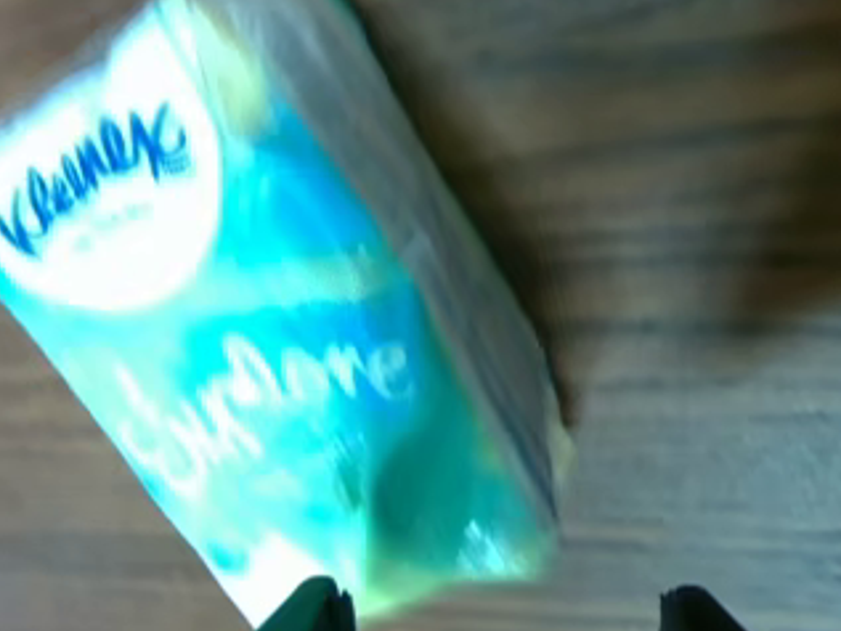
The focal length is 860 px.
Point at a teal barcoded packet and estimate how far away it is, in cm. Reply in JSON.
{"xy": [202, 218], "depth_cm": 8.8}
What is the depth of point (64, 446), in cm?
15.6
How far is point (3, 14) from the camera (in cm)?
11.7
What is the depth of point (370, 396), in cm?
9.4
